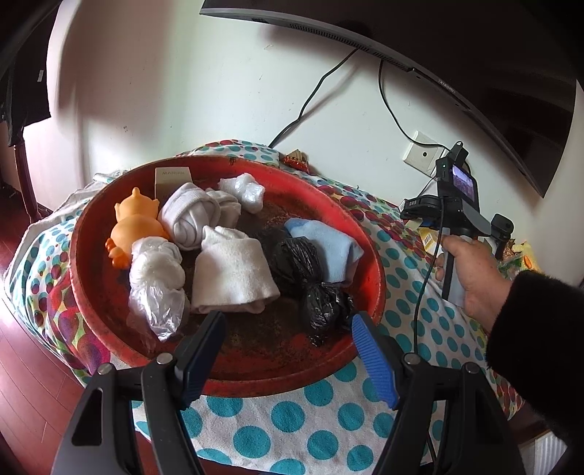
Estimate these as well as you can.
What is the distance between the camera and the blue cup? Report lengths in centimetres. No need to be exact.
This photo doesn't show any blue cup.
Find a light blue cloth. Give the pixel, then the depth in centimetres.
(329, 245), 22 cm
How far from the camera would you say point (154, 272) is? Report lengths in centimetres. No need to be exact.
Depth: 13 cm.
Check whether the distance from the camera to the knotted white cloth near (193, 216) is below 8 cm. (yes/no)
no
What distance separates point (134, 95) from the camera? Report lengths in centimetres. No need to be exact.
I'd say 39 cm.
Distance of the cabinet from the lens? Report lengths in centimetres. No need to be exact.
There isn't a cabinet in this view.
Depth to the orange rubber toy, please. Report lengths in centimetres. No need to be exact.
It's 16 cm away.
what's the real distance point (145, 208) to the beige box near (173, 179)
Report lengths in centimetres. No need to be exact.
About 6 cm, straight-line.
